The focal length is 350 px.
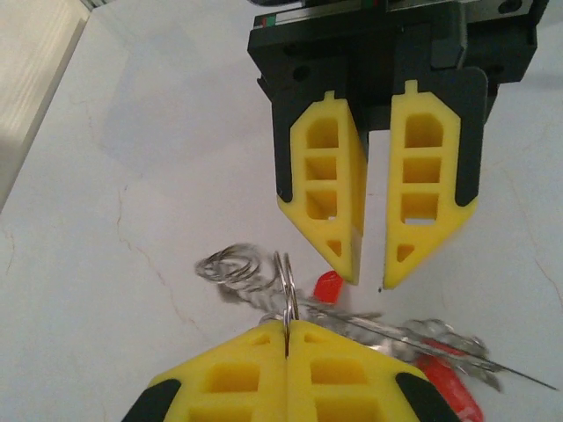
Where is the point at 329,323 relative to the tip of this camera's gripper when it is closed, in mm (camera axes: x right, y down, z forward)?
(33, 48, 160)

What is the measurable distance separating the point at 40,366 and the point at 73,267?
10.1 cm

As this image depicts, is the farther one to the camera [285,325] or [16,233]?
[16,233]

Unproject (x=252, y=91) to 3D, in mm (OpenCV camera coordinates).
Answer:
(-33, -134, 391)

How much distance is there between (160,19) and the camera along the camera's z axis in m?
0.536

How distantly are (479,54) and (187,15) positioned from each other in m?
0.504

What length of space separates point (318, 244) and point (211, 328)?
0.680ft

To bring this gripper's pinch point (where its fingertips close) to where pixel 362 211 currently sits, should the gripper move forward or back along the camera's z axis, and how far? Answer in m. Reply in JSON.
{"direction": "forward", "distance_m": 0.049}

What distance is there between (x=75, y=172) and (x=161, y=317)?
261 millimetres

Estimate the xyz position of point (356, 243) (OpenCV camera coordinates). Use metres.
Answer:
(0.027, 0.012, 0.127)

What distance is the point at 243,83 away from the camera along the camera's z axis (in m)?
0.404

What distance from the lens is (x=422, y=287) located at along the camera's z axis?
0.245 metres

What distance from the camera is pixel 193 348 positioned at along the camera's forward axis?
290 mm

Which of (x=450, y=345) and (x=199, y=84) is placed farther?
(x=199, y=84)

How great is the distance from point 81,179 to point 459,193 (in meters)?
0.462

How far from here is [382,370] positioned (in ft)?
0.214

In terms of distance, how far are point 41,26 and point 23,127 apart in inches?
7.47

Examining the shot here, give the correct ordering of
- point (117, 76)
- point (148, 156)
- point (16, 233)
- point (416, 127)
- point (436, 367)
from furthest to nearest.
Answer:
point (117, 76)
point (16, 233)
point (148, 156)
point (436, 367)
point (416, 127)

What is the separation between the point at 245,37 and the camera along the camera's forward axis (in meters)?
0.438

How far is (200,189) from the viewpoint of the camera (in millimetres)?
361

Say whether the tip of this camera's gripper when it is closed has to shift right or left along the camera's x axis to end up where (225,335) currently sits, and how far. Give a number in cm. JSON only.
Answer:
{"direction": "left", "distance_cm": 4.8}

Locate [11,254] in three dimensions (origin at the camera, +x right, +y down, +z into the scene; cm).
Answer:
(-34.1, 5.6, 43.2)

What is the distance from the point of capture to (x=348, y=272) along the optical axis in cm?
11.7

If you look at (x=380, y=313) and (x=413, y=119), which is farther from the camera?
(x=380, y=313)

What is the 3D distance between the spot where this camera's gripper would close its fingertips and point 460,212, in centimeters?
6.2

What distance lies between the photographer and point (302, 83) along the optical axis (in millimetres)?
120

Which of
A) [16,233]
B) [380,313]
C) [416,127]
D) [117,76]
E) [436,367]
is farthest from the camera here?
[117,76]
